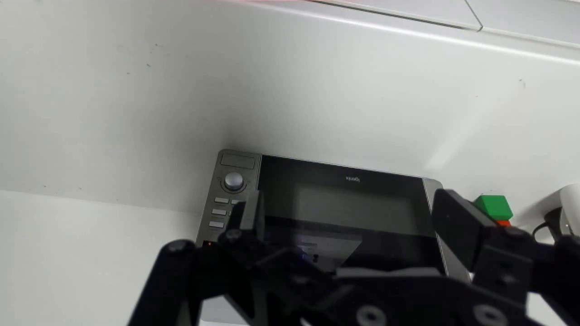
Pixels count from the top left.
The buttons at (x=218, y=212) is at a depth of 0.495 m.
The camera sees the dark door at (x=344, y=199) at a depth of 0.551 m.
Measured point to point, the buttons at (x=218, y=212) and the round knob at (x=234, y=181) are 0.059 m apart.
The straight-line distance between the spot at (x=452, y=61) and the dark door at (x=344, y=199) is 0.270 m.
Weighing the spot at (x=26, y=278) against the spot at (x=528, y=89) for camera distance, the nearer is the spot at (x=528, y=89).
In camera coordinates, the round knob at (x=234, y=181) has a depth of 0.522 m.
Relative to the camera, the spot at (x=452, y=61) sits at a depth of 0.422 m.
